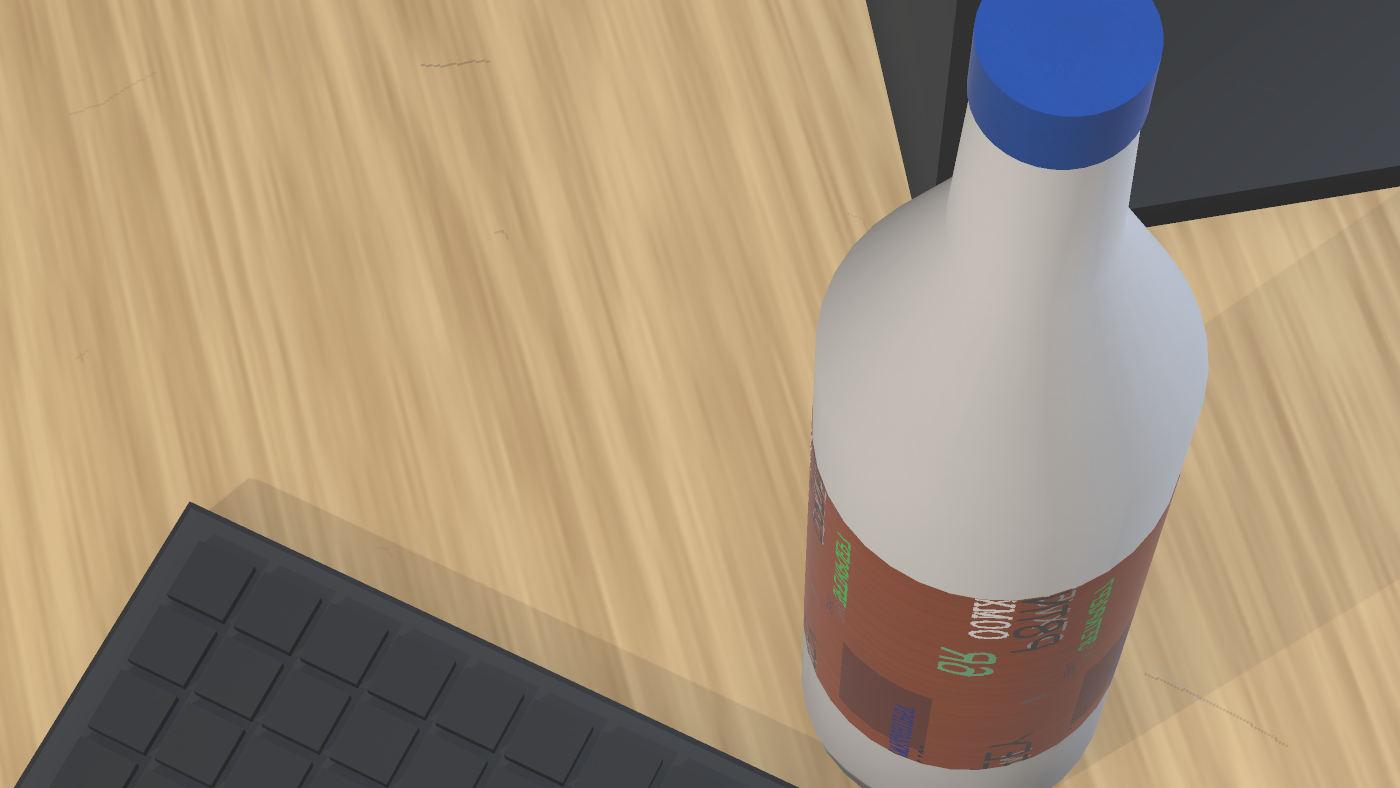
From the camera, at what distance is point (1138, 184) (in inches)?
30.93

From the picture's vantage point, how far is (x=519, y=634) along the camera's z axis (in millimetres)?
748

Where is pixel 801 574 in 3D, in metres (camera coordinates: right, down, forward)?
(0.026, 0.046, 0.754)

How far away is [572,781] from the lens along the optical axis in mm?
717

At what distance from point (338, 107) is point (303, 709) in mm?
180

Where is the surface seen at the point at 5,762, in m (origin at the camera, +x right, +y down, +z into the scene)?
(-0.173, 0.092, 0.736)

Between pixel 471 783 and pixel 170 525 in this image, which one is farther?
pixel 170 525

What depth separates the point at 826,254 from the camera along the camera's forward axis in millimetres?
792

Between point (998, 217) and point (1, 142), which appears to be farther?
point (1, 142)

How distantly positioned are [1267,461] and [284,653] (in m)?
0.256

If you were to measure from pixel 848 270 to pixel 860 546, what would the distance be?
6.1 cm

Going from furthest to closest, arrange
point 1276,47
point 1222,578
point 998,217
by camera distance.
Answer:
point 1276,47 → point 1222,578 → point 998,217

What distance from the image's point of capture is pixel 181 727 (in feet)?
2.367

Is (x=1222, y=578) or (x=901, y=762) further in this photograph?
(x=1222, y=578)

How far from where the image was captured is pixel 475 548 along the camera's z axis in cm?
75.8

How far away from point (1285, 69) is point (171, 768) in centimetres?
34.7

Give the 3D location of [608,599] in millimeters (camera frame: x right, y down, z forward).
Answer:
(-23, 52, 752)

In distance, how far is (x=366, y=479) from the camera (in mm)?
767

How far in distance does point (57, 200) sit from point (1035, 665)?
0.321 metres

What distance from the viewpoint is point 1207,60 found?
80.1 cm

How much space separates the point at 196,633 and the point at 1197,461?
0.258m

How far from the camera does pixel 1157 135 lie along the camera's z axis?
79.2cm

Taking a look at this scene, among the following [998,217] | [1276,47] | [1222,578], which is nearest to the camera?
[998,217]
